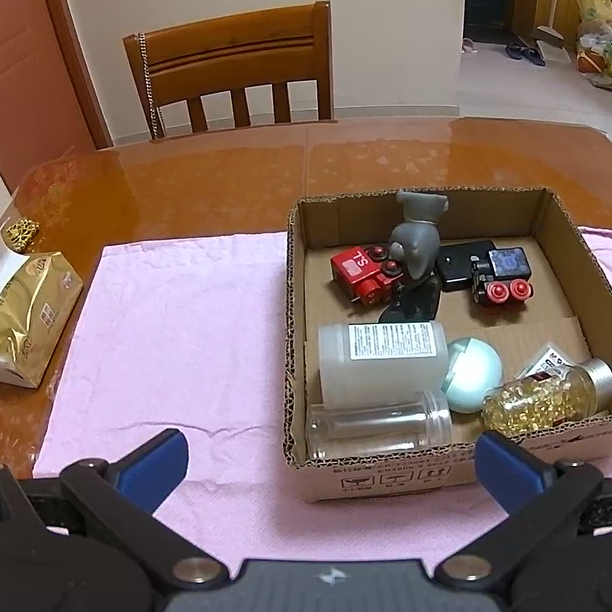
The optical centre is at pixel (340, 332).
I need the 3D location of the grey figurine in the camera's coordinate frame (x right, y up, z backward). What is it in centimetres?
(6.7, 6.6, -36.5)
